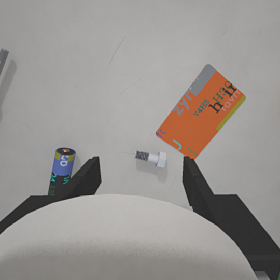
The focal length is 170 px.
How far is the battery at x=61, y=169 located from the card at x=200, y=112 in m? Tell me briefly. As the crow flies, the battery at x=61, y=169 to the card at x=200, y=112 is 0.150 meters.
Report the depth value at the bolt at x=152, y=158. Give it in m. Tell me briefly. Along the camera's viewing axis, the bolt at x=152, y=158 is 0.173 meters out.
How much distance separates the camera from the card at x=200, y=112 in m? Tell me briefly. The camera sees the card at x=200, y=112 at a depth of 0.169 meters.
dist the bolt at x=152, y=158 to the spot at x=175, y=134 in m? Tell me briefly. Measured in 3D, the distance from the bolt at x=152, y=158 to the spot at x=175, y=134 is 0.035 meters.
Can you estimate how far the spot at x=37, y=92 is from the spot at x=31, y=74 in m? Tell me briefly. The distance from the spot at x=31, y=74 to the spot at x=37, y=92 is 0.015 meters.
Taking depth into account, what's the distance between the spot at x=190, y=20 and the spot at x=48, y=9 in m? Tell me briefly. The spot at x=48, y=9 lies at a distance from the spot at x=190, y=20 of about 0.121 meters.
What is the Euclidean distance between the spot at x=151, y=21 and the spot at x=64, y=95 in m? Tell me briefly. The Euclidean distance from the spot at x=151, y=21 to the spot at x=64, y=95 measures 0.105 meters.
